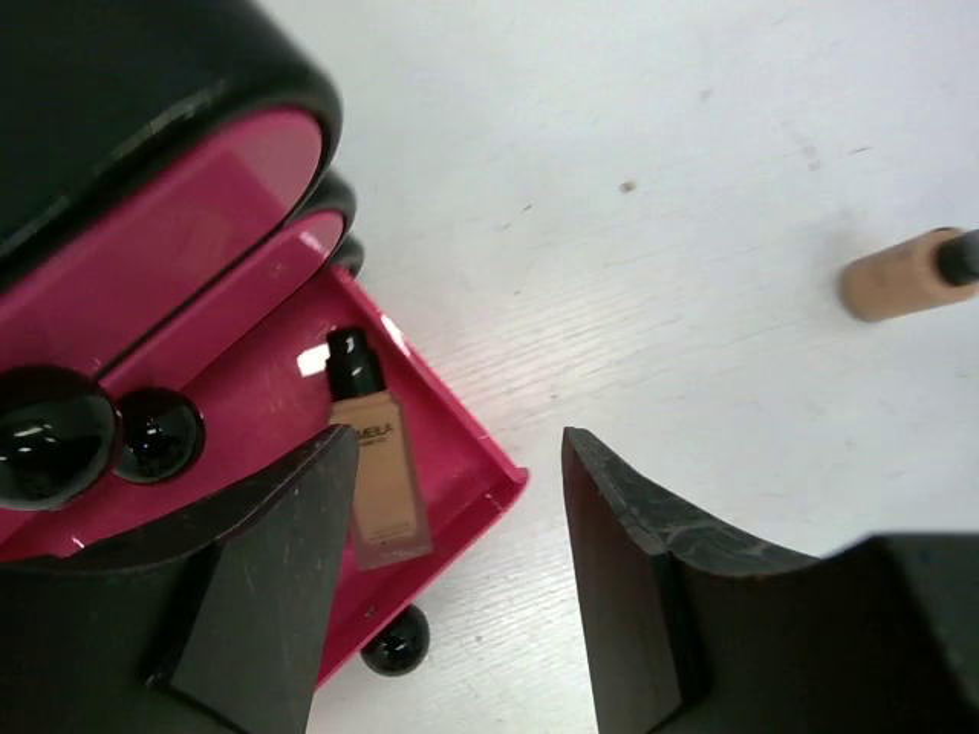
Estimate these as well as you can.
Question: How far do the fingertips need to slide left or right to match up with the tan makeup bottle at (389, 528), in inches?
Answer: 1.2 in to the left

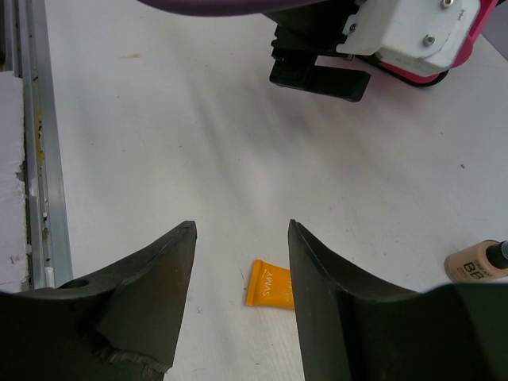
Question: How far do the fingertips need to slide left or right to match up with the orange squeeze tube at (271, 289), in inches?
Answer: 0.9 in to the right

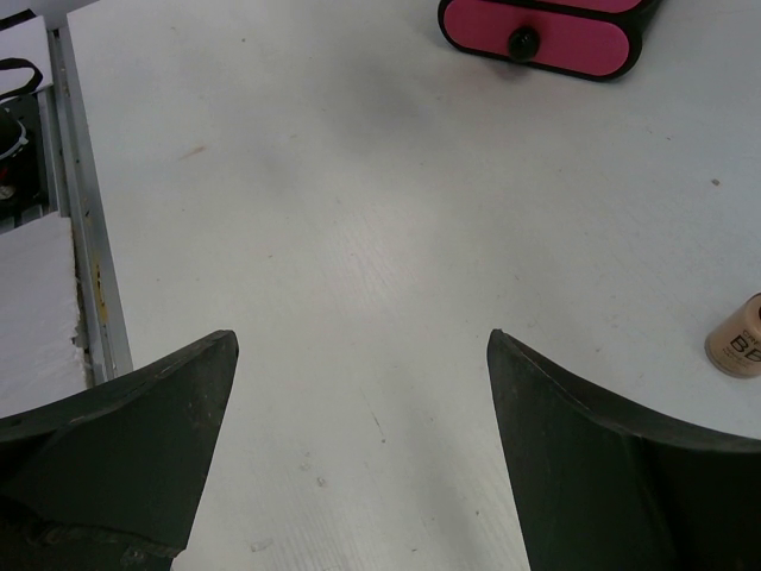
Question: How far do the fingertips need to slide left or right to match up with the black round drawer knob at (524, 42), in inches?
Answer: 5.4 in to the right

